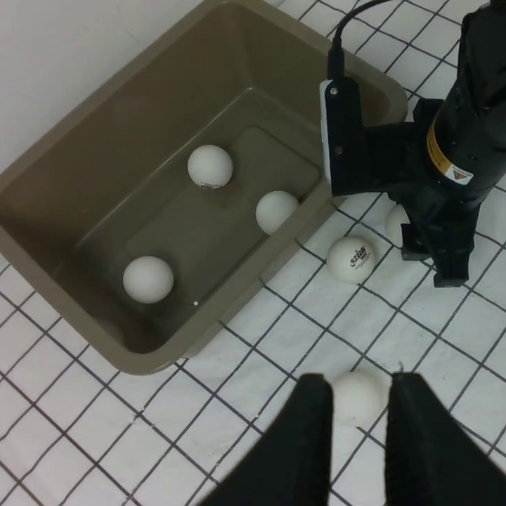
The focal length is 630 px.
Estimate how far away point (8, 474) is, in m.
0.50
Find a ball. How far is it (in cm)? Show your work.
Position in the image: (209, 159)
Edges: (187, 166), (232, 166)
Size in the image = 232 - 187 = 45 px
Physical size ≈ 3.8 cm
Depth = focal length * physical size / size in the image = 630 * 3.8 / 45 = 53.2 cm
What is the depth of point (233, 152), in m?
0.60
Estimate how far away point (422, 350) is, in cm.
50.3
